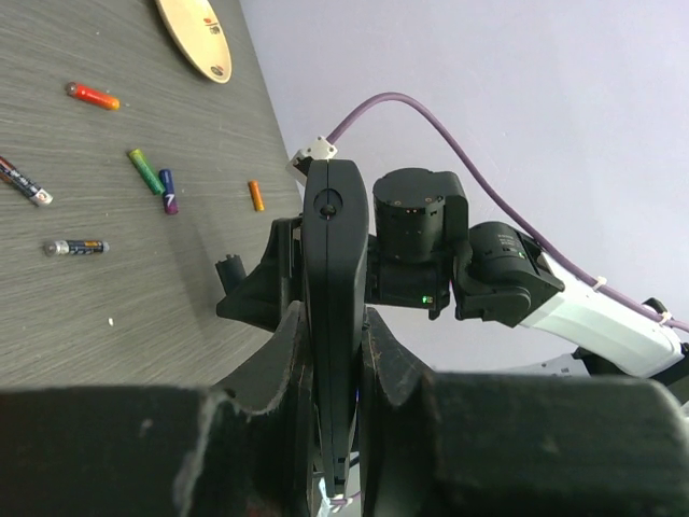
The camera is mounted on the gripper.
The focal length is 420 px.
The actual distance between the surface at x=65, y=301 and the surface at x=243, y=17 is close to 0.684 m.
Looking through the camera, the surface at x=463, y=172 is about 0.765 m away.
In the depth comparison of the surface at x=210, y=74 and the surface at x=243, y=17, the closer one is the surface at x=210, y=74.
Of the pair the surface at x=548, y=309 and the surface at x=466, y=119, the one farther out is the surface at x=466, y=119.
The depth offset of the surface at x=125, y=190 relative to the surface at x=65, y=301 is 0.081 m.
Straight-line distance, the surface at x=466, y=119 to the surface at x=210, y=74: 0.445 m.
Measured in 3D, the distance from the surface at x=463, y=172 to the surface at x=125, y=190 is 0.584 m.
